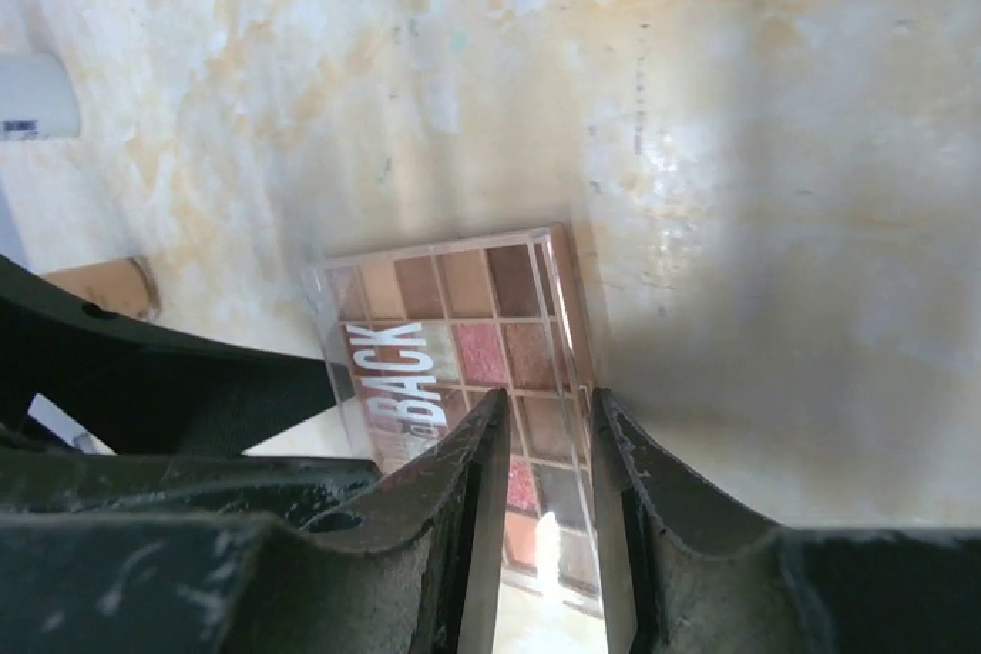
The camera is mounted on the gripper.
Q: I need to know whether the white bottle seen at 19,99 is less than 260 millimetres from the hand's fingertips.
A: nope
